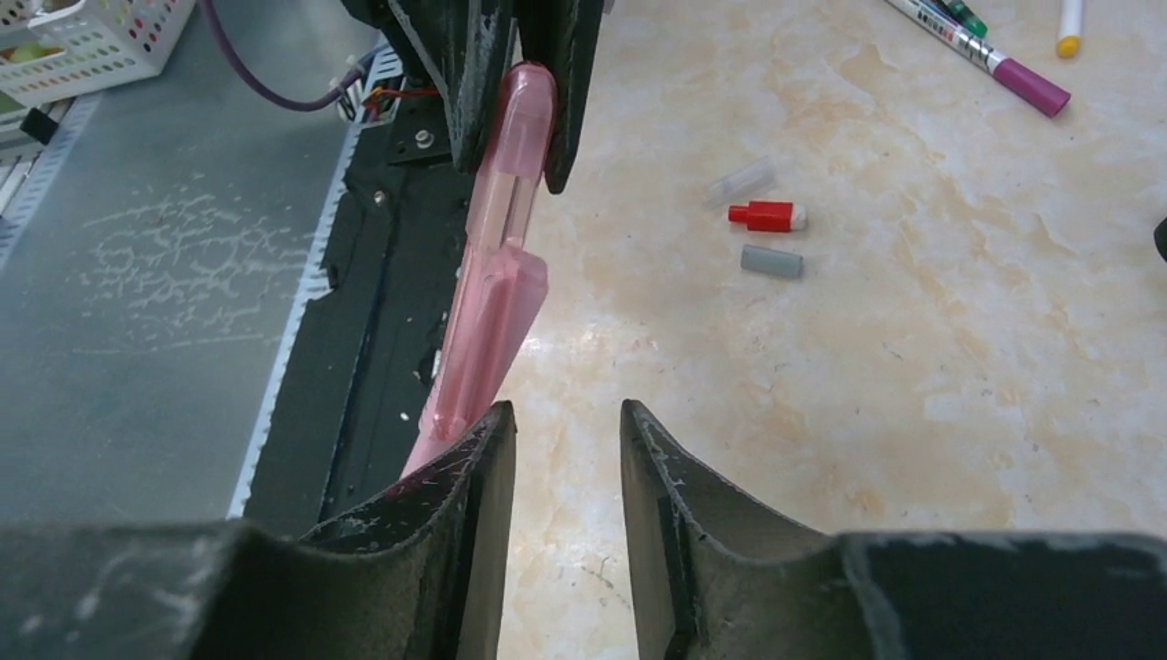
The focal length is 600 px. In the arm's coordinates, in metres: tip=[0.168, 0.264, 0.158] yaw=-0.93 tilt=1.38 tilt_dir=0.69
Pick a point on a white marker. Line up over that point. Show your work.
White marker: at (1071, 47)
Spot straight below the gripper: (657, 527)
Error right in the picture ≈ 0.242 m
Error up in the picture ≈ 0.235 m
Picture right, in the arm's axes = (cos(yaw), sin(yaw)) = (cos(-0.93), sin(-0.93)) = (0.598, -0.802)
Picture up, in the arm's axes = (-sin(yaw), cos(yaw)) = (0.802, 0.598)
Move = error right × picture right + error up × picture up = 0.242 × (0.598, -0.802) + 0.235 × (0.802, 0.598) = (0.333, -0.054) m
Target = tip + move = (0.168, 0.264) + (0.333, -0.054) = (0.501, 0.210) m
Distance to move = √(0.333² + (-0.054)²) = 0.337 m
Lined up before moving (within 0.02 m)? 0.337 ≥ 0.02, so no
